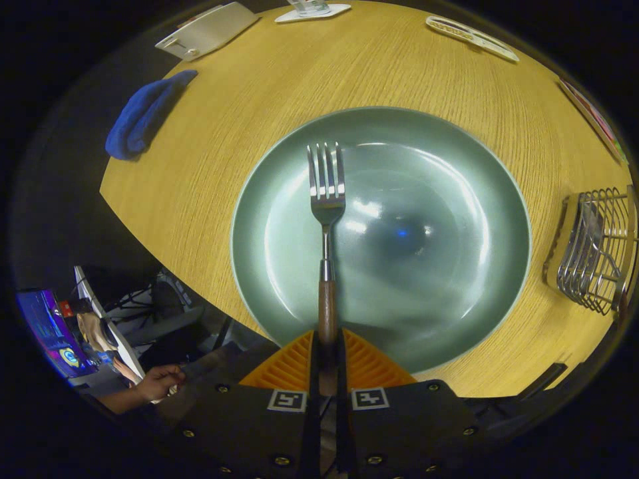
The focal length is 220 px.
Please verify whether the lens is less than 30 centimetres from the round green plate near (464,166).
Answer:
yes
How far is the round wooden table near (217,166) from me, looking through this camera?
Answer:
19.5 centimetres
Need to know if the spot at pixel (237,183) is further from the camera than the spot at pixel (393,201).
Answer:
yes
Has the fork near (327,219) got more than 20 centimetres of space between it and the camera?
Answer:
no
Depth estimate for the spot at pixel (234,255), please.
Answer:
15.1 centimetres
